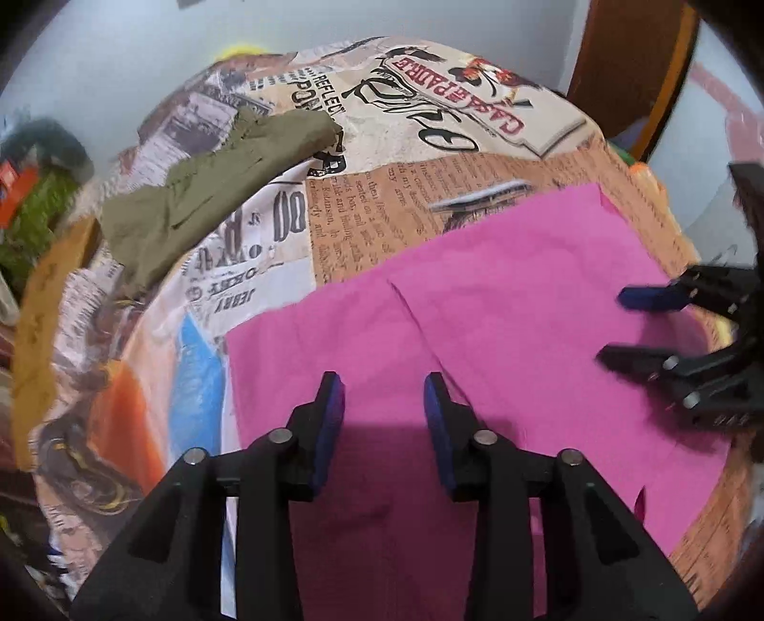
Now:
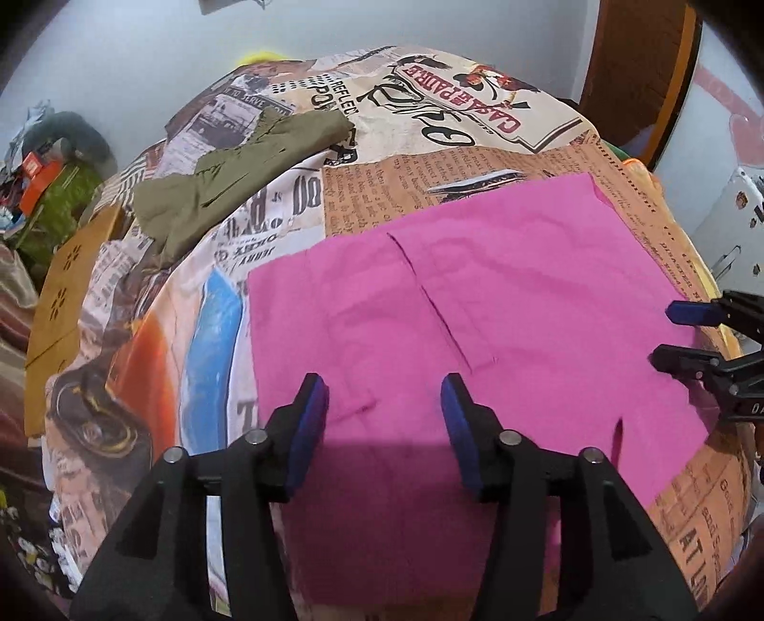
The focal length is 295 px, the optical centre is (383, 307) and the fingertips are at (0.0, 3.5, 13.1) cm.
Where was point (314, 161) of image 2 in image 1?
[296, 173]
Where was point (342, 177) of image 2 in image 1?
[329, 191]
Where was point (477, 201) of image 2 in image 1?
[486, 226]
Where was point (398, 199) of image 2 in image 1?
[396, 219]
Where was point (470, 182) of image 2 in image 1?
[476, 197]
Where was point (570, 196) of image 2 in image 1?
[582, 211]
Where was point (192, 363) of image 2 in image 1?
[176, 436]
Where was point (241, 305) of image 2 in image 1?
[222, 372]
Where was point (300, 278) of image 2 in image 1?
[288, 338]
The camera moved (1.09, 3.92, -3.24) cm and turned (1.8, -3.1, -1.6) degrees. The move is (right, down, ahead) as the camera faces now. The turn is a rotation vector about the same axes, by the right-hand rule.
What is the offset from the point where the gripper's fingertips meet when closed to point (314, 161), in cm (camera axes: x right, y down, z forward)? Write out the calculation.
Same point in image 1: (296, 173)
Lens distortion: too large to triangulate
Estimated depth ≈ 28.1 cm
Right of the camera ≈ -7.4 cm
Down from the camera ≈ -15.6 cm
Offset = (right, down, depth) − fingertips = (-7.4, -15.6, 28.1) − (0.0, 3.5, 13.1) = (-7.4, -19.1, 15.0) cm
If I closed now, would that point be between the fingertips? no
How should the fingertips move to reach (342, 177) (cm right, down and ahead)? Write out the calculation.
Same point in image 1: (329, 191)
Lens distortion: too large to triangulate
Estimated depth ≈ 29.0 cm
Right of the camera ≈ -4.4 cm
Down from the camera ≈ -13.8 cm
Offset = (right, down, depth) − fingertips = (-4.4, -13.8, 29.0) − (0.0, 3.5, 13.1) = (-4.4, -17.3, 15.9) cm
If I closed now, would that point be between the fingertips? no
